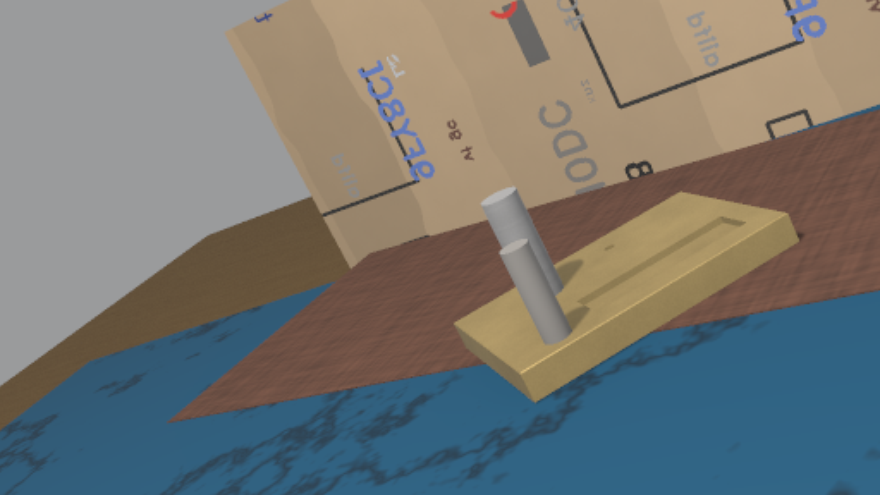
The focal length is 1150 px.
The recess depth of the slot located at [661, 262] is 0.3 cm.
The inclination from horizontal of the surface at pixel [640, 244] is 0 deg.
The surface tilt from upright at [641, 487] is 90 deg.
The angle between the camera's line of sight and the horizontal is 14 deg.
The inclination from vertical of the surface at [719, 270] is 0 deg.
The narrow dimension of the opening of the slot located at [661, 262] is 2.3 cm.
